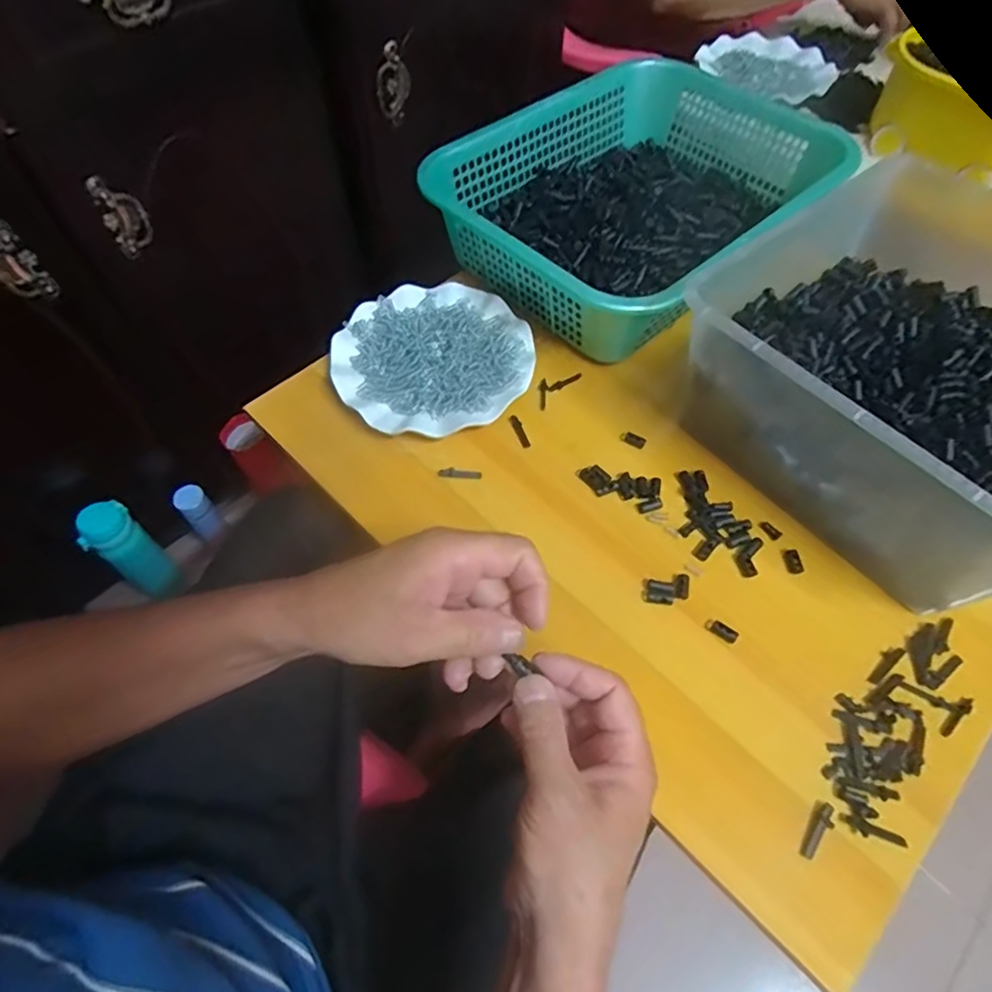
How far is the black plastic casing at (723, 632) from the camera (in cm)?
44.6
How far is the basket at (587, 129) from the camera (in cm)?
64.7
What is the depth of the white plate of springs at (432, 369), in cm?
57.5
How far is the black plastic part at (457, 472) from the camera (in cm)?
52.0
